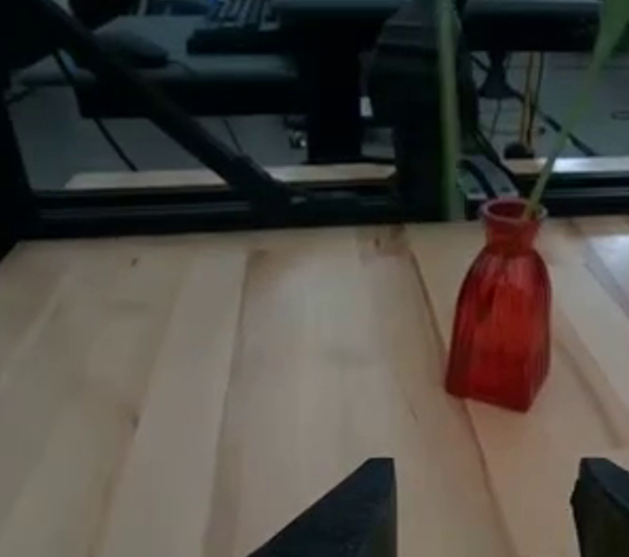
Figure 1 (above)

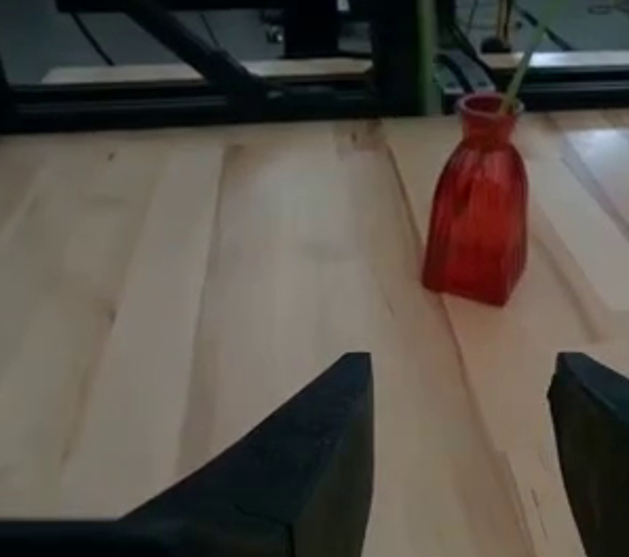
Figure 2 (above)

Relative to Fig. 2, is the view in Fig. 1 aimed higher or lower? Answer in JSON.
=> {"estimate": "higher"}
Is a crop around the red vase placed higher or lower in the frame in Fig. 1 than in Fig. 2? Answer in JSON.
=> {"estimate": "lower"}
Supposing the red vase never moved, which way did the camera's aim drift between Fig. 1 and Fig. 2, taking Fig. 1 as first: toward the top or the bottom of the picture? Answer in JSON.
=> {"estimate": "the bottom"}
